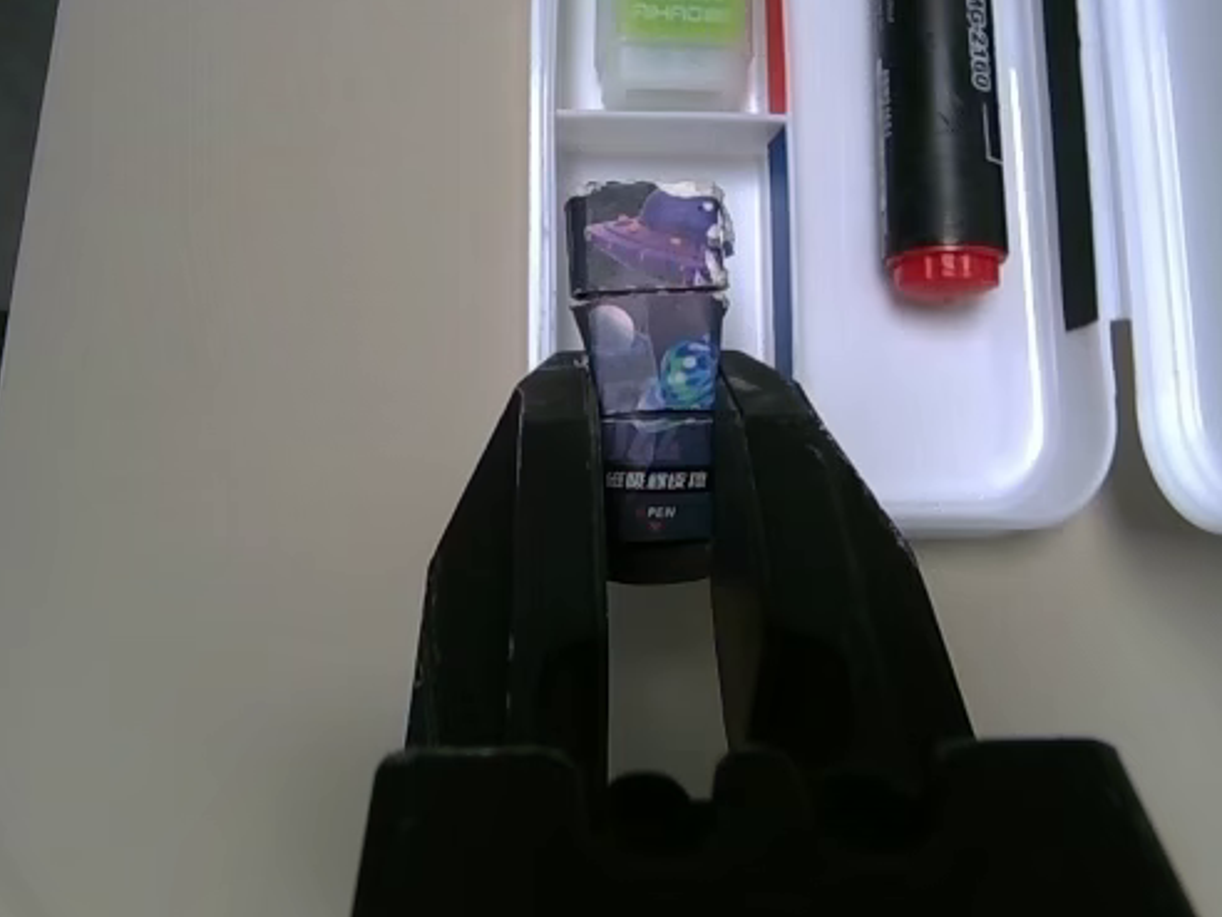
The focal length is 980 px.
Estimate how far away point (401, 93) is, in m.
0.163
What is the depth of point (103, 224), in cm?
15.6
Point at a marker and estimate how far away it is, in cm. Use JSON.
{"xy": [942, 155], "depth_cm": 15.0}
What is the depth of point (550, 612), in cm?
7.8
